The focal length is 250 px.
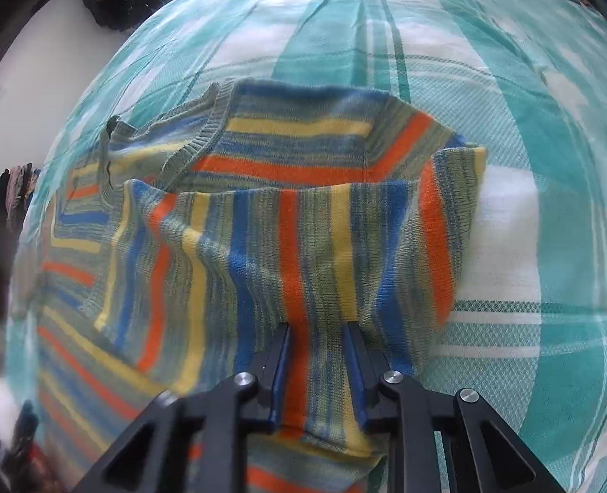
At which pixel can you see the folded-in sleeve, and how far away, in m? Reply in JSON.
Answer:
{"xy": [271, 246], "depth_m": 0.109}

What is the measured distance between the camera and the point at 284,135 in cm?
12.4

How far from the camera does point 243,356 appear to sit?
103mm

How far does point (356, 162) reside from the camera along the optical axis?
0.364 ft

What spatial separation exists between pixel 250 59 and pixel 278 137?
0.108m

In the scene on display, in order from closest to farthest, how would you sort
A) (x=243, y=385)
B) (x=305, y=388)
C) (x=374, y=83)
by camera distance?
(x=243, y=385)
(x=305, y=388)
(x=374, y=83)

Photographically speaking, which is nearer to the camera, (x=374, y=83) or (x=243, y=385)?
(x=243, y=385)

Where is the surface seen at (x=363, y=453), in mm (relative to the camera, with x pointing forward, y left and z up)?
(76, -24, -85)

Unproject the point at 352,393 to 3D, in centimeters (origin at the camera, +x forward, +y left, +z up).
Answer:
(7.5, -1.7, -5.0)

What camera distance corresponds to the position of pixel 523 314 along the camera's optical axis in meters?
0.079

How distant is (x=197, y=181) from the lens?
0.424ft

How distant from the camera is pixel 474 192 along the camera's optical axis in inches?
3.42

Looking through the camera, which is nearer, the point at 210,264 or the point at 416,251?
the point at 416,251

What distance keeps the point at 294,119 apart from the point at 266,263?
0.258 feet

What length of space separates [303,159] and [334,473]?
5.92 inches

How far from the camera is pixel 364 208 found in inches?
4.05

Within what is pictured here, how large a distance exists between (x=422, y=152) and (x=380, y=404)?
0.110 metres

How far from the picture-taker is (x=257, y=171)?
122 millimetres
